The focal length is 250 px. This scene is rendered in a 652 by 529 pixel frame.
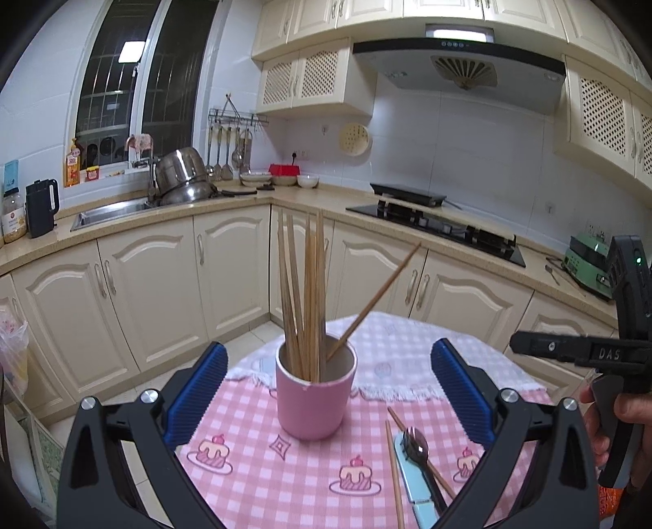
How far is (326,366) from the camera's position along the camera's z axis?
26.7cm

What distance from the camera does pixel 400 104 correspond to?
3.885ft

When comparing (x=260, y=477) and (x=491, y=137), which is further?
(x=491, y=137)

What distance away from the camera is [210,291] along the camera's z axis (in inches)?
43.85

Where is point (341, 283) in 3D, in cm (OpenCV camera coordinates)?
(5.6, 4.8, 109.6)

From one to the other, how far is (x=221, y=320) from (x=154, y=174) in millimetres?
864

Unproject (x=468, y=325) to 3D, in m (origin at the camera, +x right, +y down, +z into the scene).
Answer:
(0.495, 0.190, 0.780)

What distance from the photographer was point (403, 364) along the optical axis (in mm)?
371

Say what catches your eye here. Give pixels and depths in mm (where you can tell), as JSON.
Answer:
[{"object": "black hob", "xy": [440, 228], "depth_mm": 897}, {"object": "pink cup", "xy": [313, 397], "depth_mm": 205}, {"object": "pink checked tablecloth", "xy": [285, 480], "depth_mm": 191}, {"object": "sink", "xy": [110, 212]}, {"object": "green appliance", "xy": [587, 261]}]

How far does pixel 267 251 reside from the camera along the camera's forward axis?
133.9 cm

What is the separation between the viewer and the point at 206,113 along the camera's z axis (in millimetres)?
1219

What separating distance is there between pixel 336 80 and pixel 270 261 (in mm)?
1075

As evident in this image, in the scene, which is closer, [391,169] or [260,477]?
[260,477]

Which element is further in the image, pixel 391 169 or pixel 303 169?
pixel 303 169

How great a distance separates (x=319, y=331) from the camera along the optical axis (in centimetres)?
25.7

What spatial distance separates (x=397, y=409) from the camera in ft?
0.962

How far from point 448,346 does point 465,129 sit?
1.389 m

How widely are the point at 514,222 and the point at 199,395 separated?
4.628 ft
